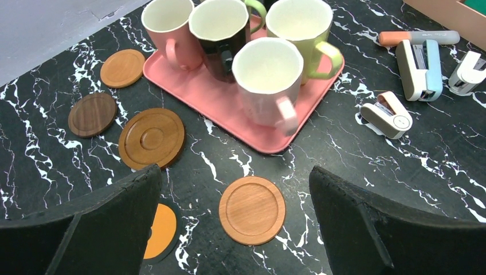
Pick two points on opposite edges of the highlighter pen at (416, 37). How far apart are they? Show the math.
Actual size ≈ 12.1 cm
Edges: (379, 38), (459, 37)
Apparent size = √((459 − 379)² + (38 − 37)²) = 80 px
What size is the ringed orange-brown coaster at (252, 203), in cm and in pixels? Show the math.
Actual size ≈ 8.8 cm
Edges: (252, 176), (252, 244)
Apparent size = 244 − 176 = 68 px
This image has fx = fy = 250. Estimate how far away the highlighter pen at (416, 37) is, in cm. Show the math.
Depth = focal length × actual size / apparent size = 250 × 12.1 / 80 = 37.8 cm
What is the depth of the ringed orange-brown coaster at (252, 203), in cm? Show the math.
Depth = focal length × actual size / apparent size = 250 × 8.8 / 68 = 32.4 cm
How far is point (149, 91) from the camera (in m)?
0.443
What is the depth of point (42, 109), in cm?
46.1
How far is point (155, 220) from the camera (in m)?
0.344
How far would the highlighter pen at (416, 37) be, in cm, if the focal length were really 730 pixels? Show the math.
Depth = focal length × actual size / apparent size = 730 × 12.1 / 80 = 110.4 cm
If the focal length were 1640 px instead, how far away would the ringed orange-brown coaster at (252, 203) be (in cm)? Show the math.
Depth = focal length × actual size / apparent size = 1640 × 8.8 / 68 = 212.2 cm
